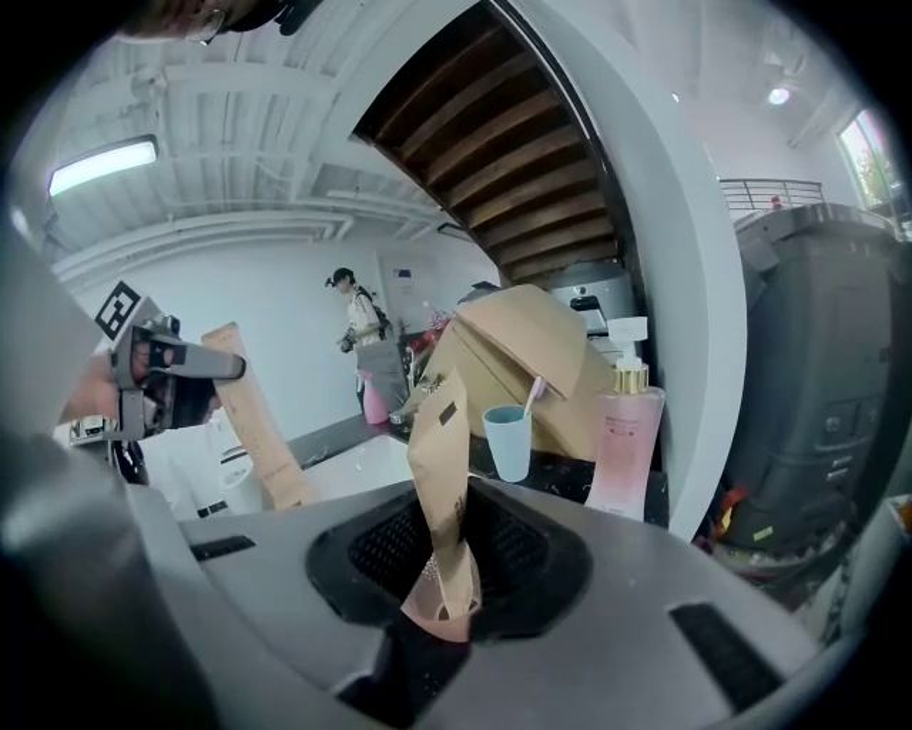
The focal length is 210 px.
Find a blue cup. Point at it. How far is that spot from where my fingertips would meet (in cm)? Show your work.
Where the fingertips would meet: pixel (443, 468), depth ≈ 10.7 cm
Blue cup: pixel (505, 441), depth ≈ 32.4 cm
Ahead = object depth - fingertip depth = 32.4 - 10.7 = 21.7 cm
Right of the fingertips ≈ 8.2 cm
Down from the fingertips ≈ 6.3 cm
Total distance = √(ahead² + right² + down²) = √(21.7² + 8.2² + 6.3²) = 24.0 cm
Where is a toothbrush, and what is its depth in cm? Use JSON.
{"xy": [532, 398], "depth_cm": 33.4}
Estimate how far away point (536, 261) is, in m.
2.197
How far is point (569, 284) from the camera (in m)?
1.165
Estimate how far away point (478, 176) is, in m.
1.394
